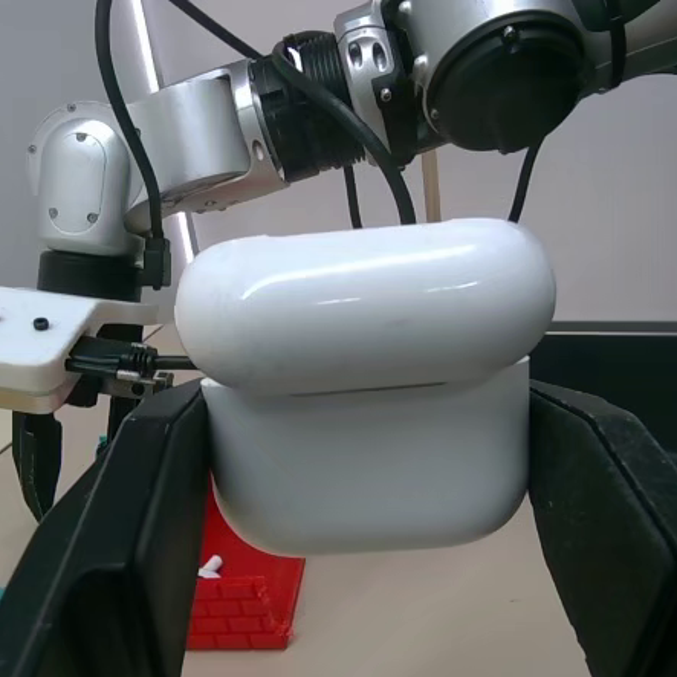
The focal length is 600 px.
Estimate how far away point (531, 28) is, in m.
0.224
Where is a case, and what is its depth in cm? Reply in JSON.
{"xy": [367, 396], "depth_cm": 8.8}
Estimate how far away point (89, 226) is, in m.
0.263
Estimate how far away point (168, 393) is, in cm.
9.4
